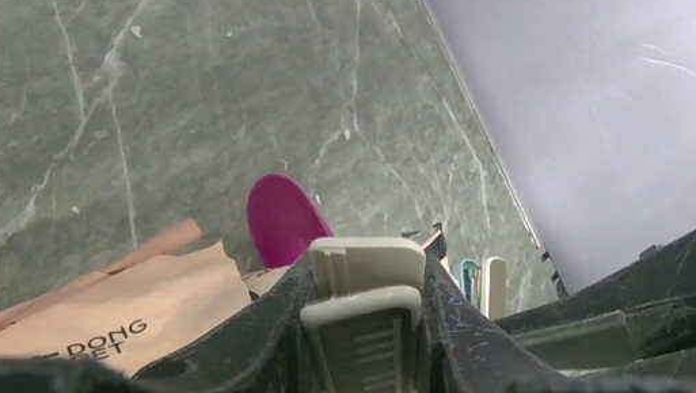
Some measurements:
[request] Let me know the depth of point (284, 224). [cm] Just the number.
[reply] 42.8
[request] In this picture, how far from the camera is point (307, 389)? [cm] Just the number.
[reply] 11.5
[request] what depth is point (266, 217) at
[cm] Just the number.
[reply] 43.1
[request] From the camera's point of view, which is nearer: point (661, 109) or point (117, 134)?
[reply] point (117, 134)
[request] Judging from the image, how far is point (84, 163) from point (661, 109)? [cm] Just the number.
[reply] 53.8
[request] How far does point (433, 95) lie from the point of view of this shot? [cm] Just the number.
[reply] 63.7
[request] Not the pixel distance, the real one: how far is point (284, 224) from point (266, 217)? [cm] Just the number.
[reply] 1.4
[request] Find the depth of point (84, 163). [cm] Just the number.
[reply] 39.6
